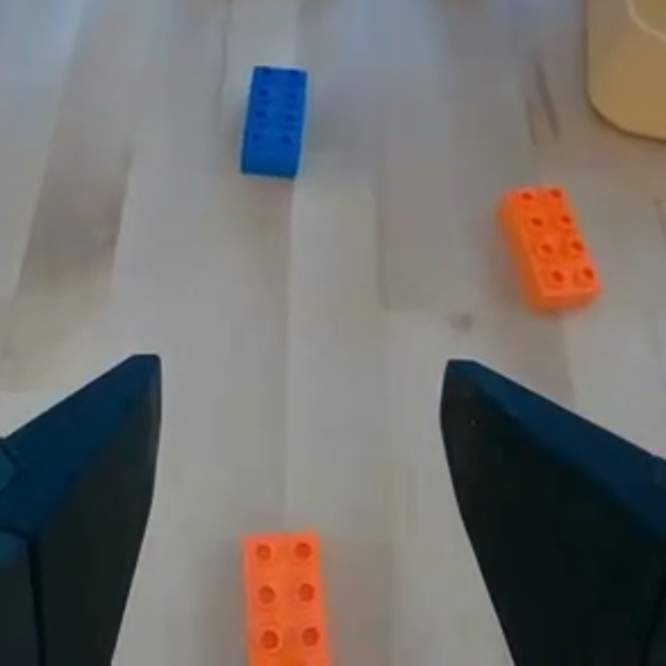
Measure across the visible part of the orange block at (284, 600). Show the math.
Physical size ~ 3.2 cm
Opposite edges: (245, 603), (324, 597)
Size in the image = sqrt((324 - 245)**2 + (603 - 597)**2) = 79 px
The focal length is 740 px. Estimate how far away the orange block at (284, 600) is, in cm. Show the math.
Distance from the camera = focal length * physical size / size in the image = 740 * 3.2 / 79 = 30.0 cm
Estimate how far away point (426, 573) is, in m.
0.321
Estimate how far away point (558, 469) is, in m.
0.073
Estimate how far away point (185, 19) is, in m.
0.484
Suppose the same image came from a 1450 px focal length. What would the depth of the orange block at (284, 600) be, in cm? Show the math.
Distance from the camera = focal length * physical size / size in the image = 1450 * 3.2 / 79 = 58.7 cm
